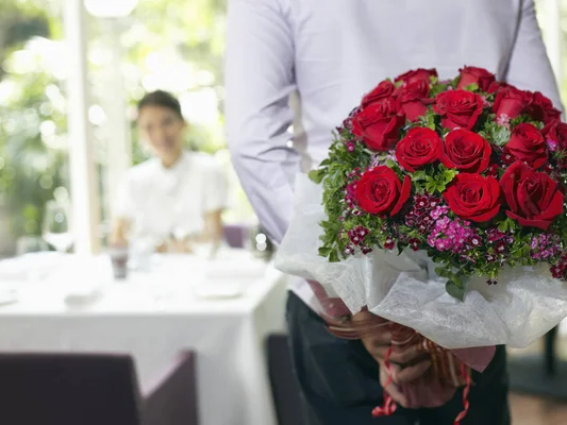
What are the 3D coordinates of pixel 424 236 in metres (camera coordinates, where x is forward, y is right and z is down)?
(1.14, 0.19, 0.03)

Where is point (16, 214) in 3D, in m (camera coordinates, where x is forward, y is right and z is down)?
(6.73, -2.11, 0.01)

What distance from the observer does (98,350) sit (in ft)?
8.72

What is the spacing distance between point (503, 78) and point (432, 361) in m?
0.56

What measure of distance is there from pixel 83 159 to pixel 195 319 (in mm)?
3170

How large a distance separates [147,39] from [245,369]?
15.1 ft

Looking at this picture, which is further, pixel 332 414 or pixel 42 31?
pixel 42 31

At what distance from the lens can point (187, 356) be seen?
2.55m

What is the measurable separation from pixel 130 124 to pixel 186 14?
1.08 metres

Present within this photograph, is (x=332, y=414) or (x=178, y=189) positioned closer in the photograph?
(x=332, y=414)

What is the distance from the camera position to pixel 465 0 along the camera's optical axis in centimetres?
146

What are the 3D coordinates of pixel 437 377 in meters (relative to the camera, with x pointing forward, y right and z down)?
(1.35, 0.25, 0.26)

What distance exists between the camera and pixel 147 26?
6.78 meters

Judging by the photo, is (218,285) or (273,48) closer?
(273,48)

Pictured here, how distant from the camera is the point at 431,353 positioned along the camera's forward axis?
1336 millimetres

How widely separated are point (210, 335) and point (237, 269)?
1.65 ft

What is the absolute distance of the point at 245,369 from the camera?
2.59 m

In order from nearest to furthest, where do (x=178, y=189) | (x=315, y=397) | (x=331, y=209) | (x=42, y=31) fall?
1. (x=331, y=209)
2. (x=315, y=397)
3. (x=178, y=189)
4. (x=42, y=31)

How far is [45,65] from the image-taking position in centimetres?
653

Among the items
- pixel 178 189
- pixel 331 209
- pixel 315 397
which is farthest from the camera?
pixel 178 189

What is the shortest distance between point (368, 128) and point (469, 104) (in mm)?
144

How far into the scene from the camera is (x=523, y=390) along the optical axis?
181 inches

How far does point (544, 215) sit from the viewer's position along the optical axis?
111 cm
